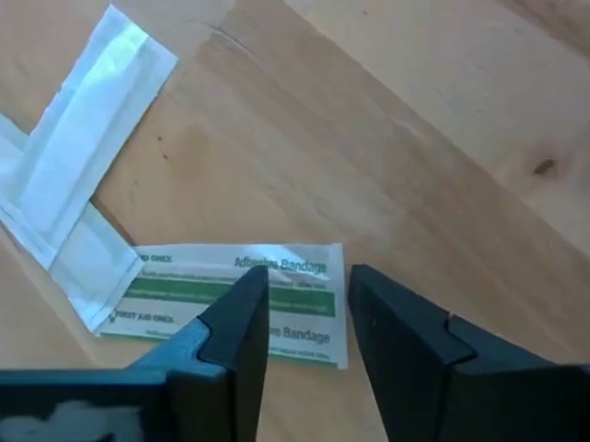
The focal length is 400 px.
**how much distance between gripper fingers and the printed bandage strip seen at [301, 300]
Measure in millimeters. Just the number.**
9

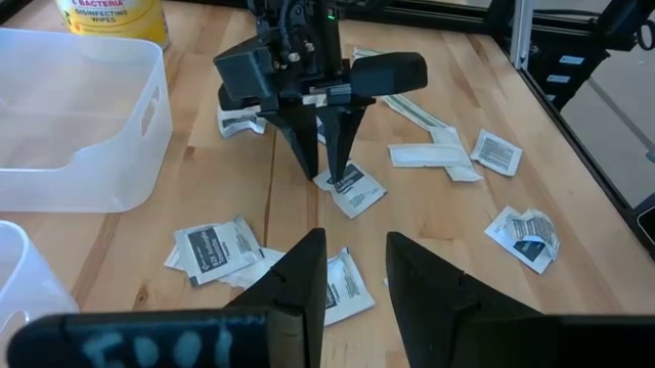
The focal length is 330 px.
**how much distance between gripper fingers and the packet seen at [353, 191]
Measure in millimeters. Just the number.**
211

